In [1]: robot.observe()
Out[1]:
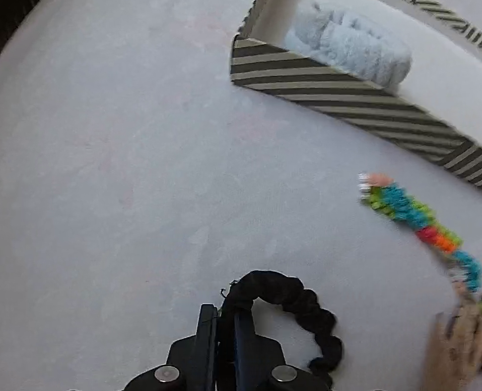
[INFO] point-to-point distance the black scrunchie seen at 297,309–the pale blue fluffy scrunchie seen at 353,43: 5.8 inches.
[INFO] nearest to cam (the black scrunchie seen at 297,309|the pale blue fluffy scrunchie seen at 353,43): The black scrunchie.
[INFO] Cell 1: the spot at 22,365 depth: 3.9 inches.
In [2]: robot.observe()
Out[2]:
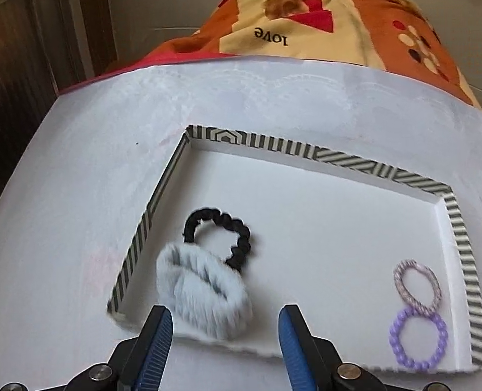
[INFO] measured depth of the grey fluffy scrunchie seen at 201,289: 8.2 inches.
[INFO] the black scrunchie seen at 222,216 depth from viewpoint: 11.5 inches.
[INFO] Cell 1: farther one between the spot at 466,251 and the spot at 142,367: The spot at 466,251.
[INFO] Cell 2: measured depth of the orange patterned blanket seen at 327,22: 17.8 inches.
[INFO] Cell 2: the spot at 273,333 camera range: 9.2 inches.
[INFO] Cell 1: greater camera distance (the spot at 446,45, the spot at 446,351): The spot at 446,45.
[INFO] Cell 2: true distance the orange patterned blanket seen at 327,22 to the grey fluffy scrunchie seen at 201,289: 18.5 inches.
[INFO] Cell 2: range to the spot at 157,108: 15.1 inches.
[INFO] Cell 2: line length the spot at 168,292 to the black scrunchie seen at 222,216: 3.8 inches.
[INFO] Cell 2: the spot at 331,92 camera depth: 15.8 inches.
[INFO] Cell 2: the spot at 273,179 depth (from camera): 13.6 inches.
